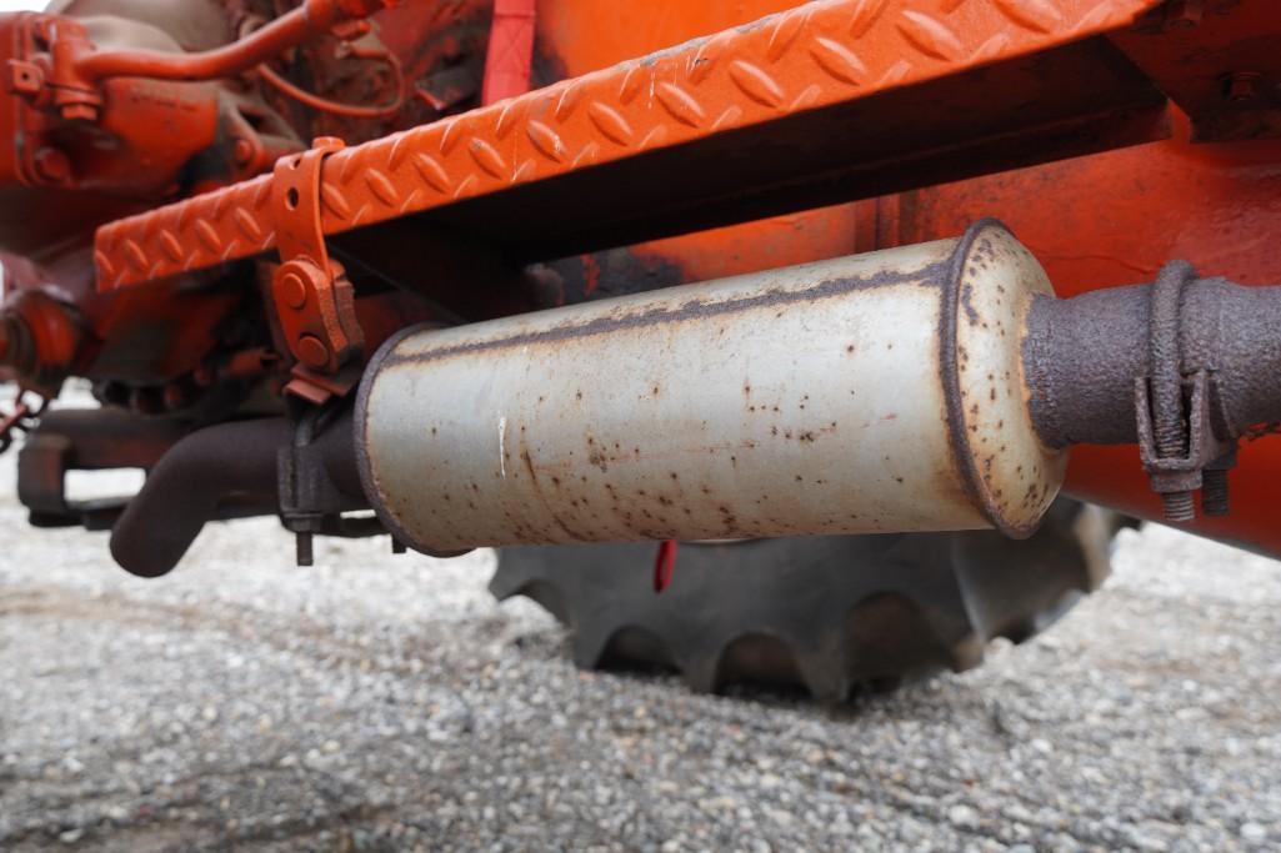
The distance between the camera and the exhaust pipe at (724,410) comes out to 103 centimetres.
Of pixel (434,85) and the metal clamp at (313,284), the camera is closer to the metal clamp at (313,284).
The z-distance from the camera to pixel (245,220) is 124 centimetres.
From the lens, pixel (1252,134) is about 107 centimetres away.
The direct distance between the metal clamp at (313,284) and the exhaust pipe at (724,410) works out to 33 centimetres.
